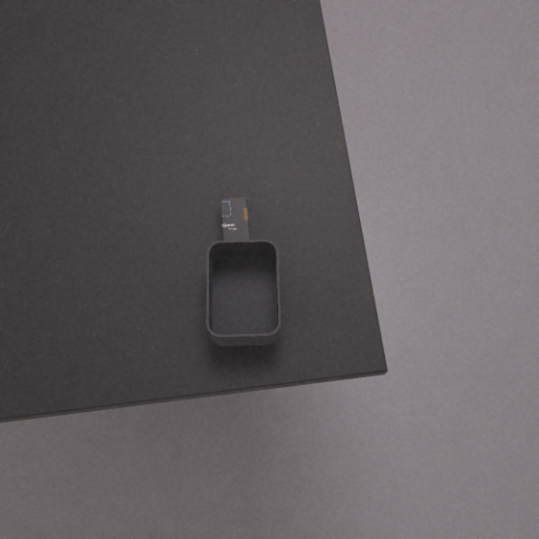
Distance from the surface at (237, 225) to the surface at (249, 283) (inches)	3.1
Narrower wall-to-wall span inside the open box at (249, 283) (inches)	3.4
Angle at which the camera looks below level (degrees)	71
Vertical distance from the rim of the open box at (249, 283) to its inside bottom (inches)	2.0
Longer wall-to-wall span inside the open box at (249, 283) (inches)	4.7
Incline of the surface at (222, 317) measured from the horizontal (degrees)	0
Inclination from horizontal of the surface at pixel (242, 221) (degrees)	0
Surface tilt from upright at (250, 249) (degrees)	0
